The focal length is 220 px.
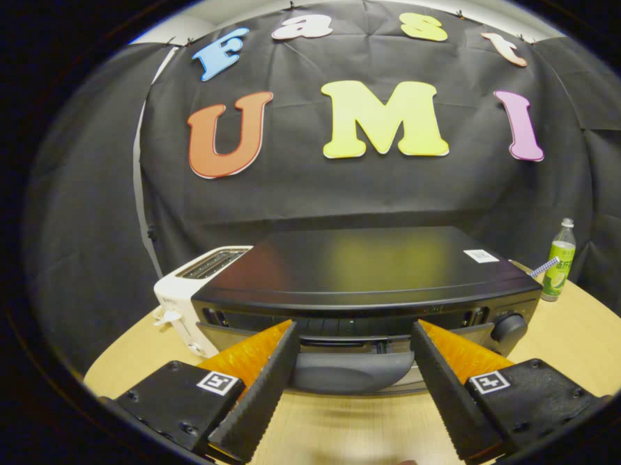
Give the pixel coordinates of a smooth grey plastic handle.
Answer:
(351, 371)

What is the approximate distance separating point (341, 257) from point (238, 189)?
0.48 metres

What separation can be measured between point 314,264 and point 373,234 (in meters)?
0.13

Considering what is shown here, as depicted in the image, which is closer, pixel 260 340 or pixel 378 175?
pixel 260 340

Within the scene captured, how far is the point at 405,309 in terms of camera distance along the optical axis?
133 mm

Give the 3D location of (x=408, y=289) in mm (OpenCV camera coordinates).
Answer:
(72, 50, 151)

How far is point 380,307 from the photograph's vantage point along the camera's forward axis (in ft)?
0.45

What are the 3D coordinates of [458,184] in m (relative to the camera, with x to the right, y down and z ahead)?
(0.388, -0.154, 0.491)

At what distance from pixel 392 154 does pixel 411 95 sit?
0.25 metres

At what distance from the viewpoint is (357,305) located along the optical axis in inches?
5.60

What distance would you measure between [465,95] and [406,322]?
0.77 metres

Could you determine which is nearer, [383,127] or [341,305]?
[341,305]

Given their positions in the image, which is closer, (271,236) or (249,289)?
(249,289)

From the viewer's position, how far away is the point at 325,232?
0.36 m

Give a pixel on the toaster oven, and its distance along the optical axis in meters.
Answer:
(365,278), 0.182 meters

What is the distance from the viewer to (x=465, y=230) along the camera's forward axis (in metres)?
0.51

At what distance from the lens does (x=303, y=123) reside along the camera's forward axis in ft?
1.84

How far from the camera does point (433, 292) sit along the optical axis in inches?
5.52

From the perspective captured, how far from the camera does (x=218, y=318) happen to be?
0.592 feet

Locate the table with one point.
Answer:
[574, 341]
